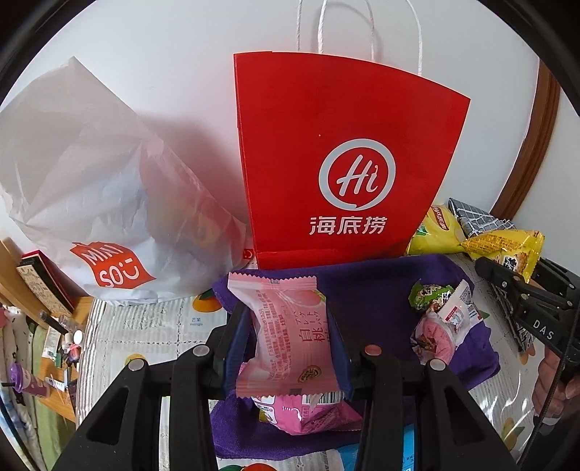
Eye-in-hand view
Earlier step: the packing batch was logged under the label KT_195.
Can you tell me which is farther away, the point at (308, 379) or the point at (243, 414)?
point at (243, 414)
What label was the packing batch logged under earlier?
The packing batch was logged under the label KT_195.
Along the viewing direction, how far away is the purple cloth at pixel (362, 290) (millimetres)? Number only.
286
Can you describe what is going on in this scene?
A black gripper holds a pink packet over an open purple container with more colourful packets inside. Behind it on a patterned tabletop stand a paper shopping bag and a whitish plastic bag, with yellow packets off to the right. A second black gripper comes in from the right, and a person's hand is visible at that edge.
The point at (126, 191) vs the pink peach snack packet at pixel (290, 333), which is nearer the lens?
pink peach snack packet at pixel (290, 333)
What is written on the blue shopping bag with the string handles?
The bag is red; it reads "Hi 海底捞".
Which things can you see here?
Shopping bag, plastic bag, purple container, colourful packets, black grippers, patterned tabletop, a hand
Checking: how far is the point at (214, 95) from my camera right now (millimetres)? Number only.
206
